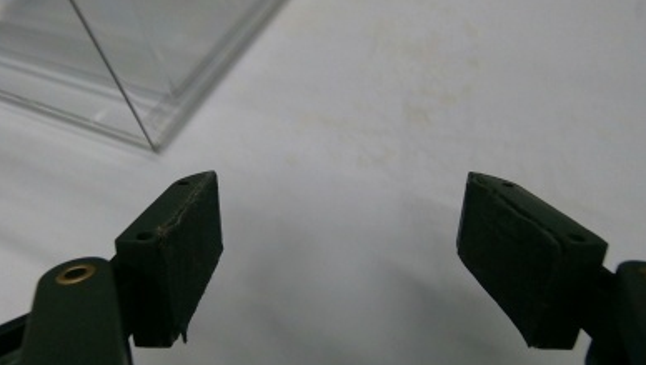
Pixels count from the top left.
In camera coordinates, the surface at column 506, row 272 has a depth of 0.081 m.
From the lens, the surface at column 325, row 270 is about 0.124 m away.
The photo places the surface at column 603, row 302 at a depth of 0.066 m.
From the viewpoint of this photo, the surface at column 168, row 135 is 0.158 m away.
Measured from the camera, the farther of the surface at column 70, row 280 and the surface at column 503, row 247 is the surface at column 503, row 247.
